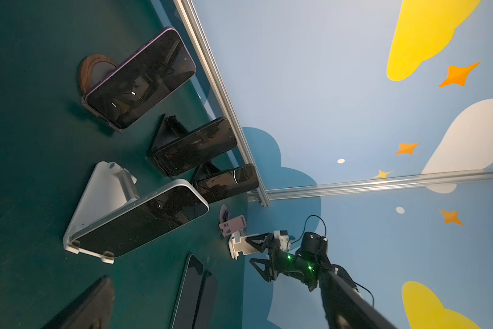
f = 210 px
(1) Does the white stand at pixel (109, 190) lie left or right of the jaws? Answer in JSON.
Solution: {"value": "left"}
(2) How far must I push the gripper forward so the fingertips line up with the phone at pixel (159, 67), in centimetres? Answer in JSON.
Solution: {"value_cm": 22.0}
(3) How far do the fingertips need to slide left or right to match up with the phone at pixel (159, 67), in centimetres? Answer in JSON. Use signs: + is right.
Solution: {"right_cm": -7.5}
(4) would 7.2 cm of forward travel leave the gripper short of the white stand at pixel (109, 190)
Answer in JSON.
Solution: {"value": true}
